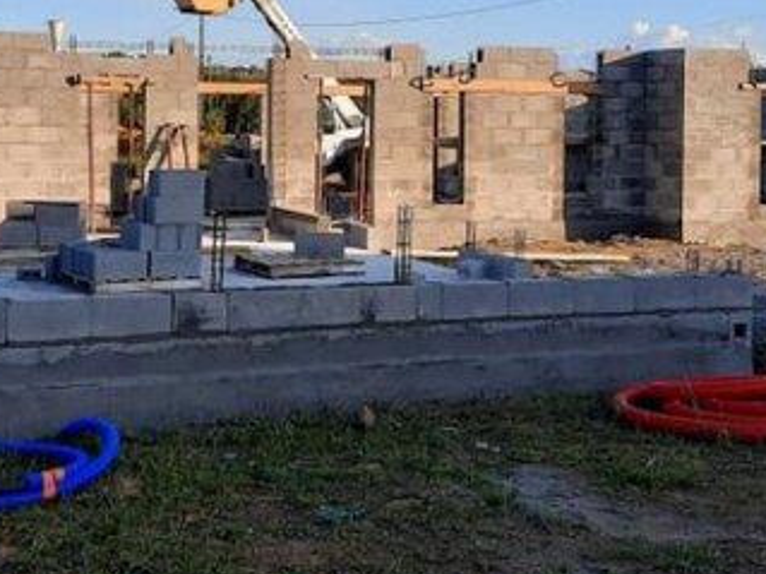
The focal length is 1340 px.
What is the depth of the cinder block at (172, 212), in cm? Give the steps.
Edge pixels: (140, 210), (205, 212)
Physical span: about 32.1 cm
Apparent span = sqrt((205 - 140)^2 + (212 - 210)^2) = 65 px
Distance = focal length * physical span / apparent span = 1340 * 32.1 / 65 = 661.8 cm
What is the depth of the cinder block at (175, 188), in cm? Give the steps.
Edge pixels: (147, 178), (206, 191)
Physical span: about 29.7 cm
Apparent span = sqrt((206 - 147)^2 + (191 - 178)^2) = 60 px
Distance = focal length * physical span / apparent span = 1340 * 29.7 / 60 = 663.3 cm
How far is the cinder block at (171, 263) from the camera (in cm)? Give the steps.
Edge pixels: (148, 265), (202, 263)
Physical span: about 26.7 cm
Apparent span = sqrt((202 - 148)^2 + (265 - 263)^2) = 54 px
Distance = focal length * physical span / apparent span = 1340 * 26.7 / 54 = 662.6 cm
